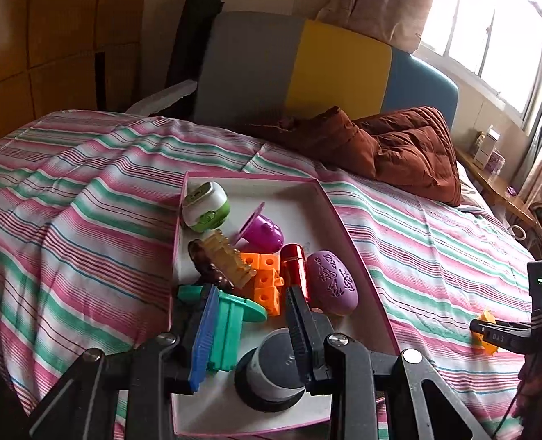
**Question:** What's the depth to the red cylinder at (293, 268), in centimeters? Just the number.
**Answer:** 23.5

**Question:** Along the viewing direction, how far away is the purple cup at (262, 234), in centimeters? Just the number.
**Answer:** 25.2

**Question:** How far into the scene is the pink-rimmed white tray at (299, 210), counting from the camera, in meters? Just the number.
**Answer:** 0.342

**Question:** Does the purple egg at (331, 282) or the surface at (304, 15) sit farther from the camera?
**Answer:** surface at (304, 15)

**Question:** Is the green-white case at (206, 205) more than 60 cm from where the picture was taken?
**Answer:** Nope

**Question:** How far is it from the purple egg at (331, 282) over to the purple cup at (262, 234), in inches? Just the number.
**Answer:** 3.3

